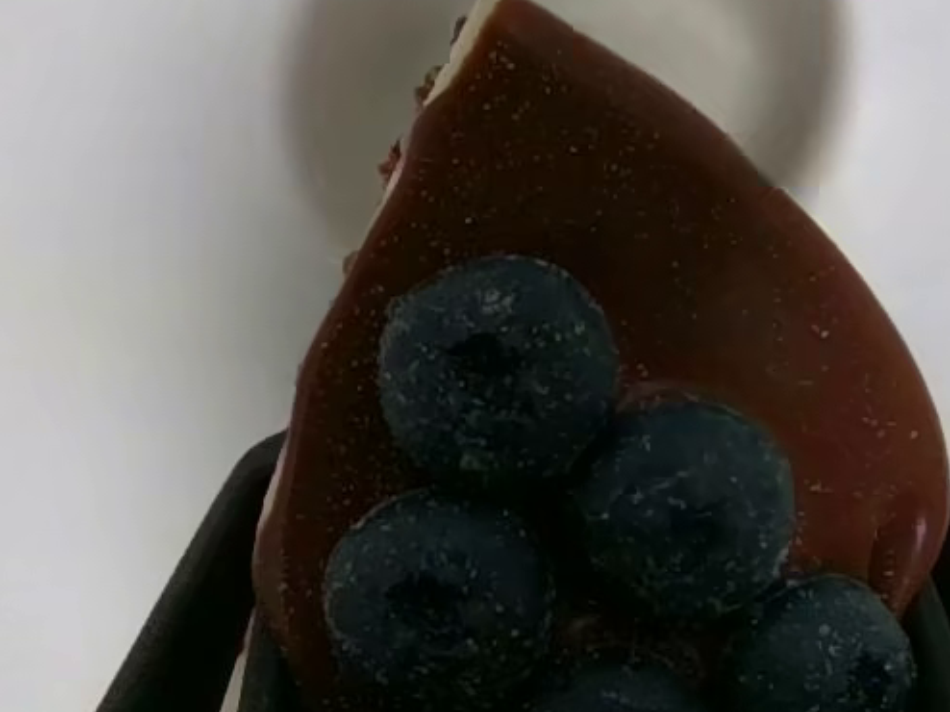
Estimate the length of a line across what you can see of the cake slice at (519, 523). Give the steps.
True span ≈ 5.4 cm
Endpoints: (283, 464), (893, 616)
Span in the image = √((893 - 283)² + (616 - 464)²) = 629 px
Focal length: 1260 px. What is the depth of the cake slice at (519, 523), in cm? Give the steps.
Distance = focal length × true span / span in the image = 1260 × 5.4 / 629 = 10.8 cm
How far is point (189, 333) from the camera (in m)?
0.337
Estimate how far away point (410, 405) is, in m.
0.102
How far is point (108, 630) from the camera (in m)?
0.324
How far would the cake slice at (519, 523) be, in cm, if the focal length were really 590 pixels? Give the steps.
Distance = focal length × true span / span in the image = 590 × 5.4 / 629 = 5.1 cm
